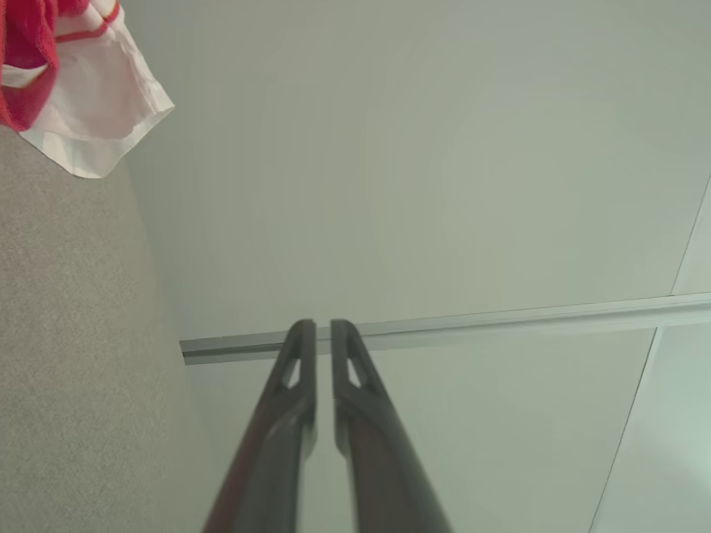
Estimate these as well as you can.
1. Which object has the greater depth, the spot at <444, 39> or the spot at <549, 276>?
It's the spot at <549, 276>.
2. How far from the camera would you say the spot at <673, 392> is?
About 86.0cm.
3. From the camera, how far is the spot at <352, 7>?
I'd estimate 58.3cm.
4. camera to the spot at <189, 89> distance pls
I'd estimate 61.1cm.
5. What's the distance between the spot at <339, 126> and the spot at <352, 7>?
Roughly 16.0cm.
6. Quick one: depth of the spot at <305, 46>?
60.5cm.
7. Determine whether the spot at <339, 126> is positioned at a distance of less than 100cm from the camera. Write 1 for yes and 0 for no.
1
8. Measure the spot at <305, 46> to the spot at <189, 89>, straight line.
About 18.0cm apart.
